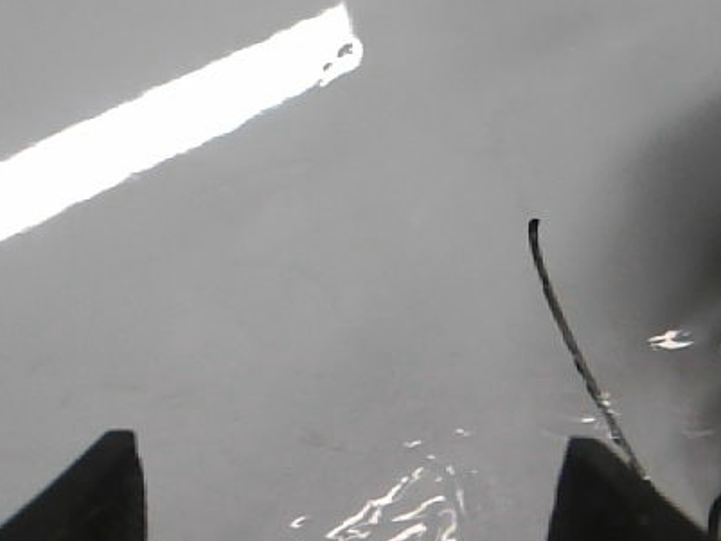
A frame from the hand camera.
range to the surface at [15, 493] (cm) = 19.7
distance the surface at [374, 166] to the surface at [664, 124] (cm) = 9.7
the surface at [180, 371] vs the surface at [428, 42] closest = surface at [180, 371]
